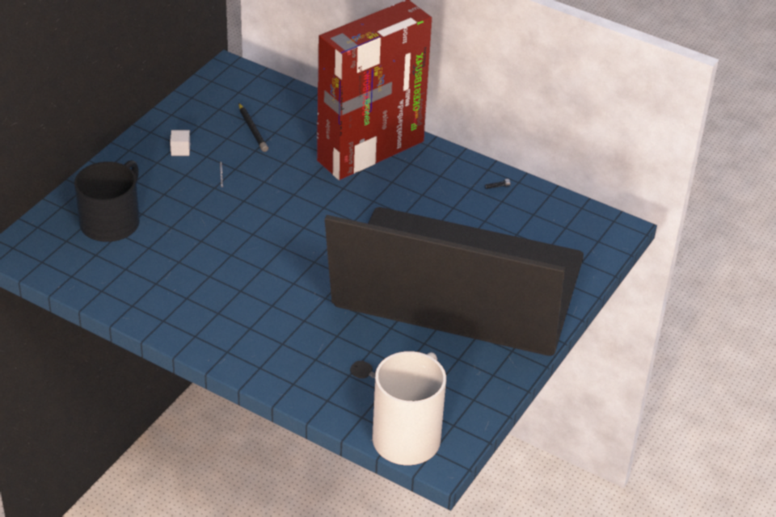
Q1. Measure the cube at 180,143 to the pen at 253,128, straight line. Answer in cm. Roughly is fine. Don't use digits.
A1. twelve centimetres

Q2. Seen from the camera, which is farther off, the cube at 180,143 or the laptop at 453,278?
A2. the cube

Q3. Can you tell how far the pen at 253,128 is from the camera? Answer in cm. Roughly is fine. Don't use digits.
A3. two hundred fifty-one centimetres

